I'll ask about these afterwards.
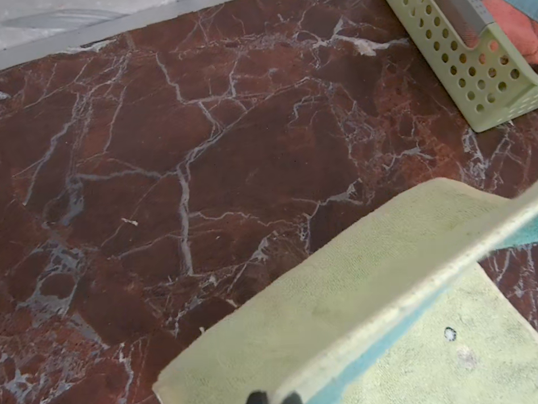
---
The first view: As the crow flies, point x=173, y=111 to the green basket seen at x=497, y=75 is 28.0 centimetres.
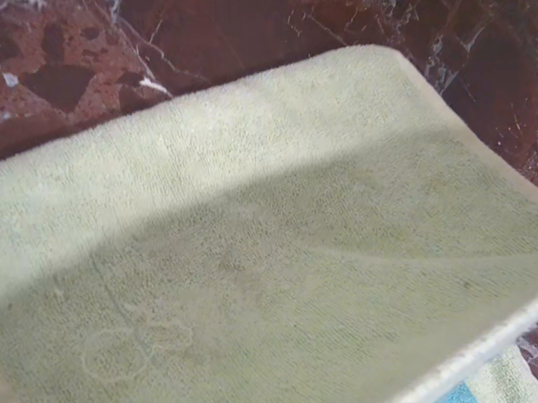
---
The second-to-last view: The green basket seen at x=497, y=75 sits 32.6 centimetres from the camera.
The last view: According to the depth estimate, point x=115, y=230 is 20.5 centimetres from the camera.
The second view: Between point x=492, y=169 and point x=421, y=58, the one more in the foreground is point x=492, y=169.
